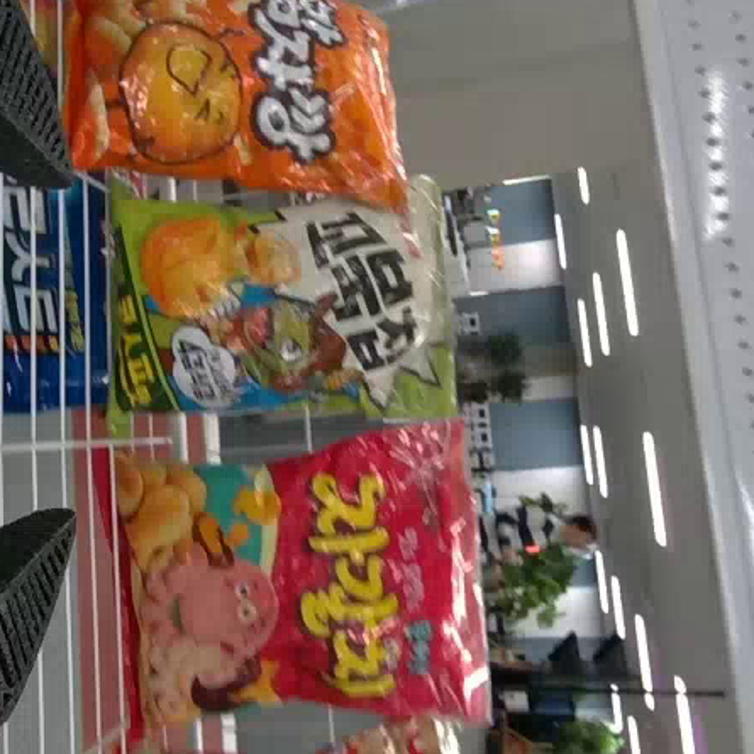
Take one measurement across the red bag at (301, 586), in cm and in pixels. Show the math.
Real size ≈ 13.6 cm
Edges: (293, 457), (309, 701)
Size in the image = √((309 − 293)² + (701 − 457)²) = 245 px
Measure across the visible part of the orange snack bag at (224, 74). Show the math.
Real size ≈ 20.7 cm
Edges: (70, 53), (394, 98)
Size in the image = √((394 − 70)² + (98 − 53)²) = 327 px
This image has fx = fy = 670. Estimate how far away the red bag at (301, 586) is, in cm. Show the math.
Distance = focal length × real size ÷ size in the image = 670 × 13.6 ÷ 245 = 37.2 cm
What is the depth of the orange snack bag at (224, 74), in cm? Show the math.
Distance = focal length × real size ÷ size in the image = 670 × 20.7 ÷ 327 = 42.4 cm
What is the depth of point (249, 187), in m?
0.44
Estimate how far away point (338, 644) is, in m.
0.36
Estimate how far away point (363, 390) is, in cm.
42.0
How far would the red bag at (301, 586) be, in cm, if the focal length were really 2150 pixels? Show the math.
Distance = focal length × real size ÷ size in the image = 2150 × 13.6 ÷ 245 = 119.3 cm
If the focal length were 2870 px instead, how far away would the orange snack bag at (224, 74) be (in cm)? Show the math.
Distance = focal length × real size ÷ size in the image = 2870 × 20.7 ÷ 327 = 181.7 cm
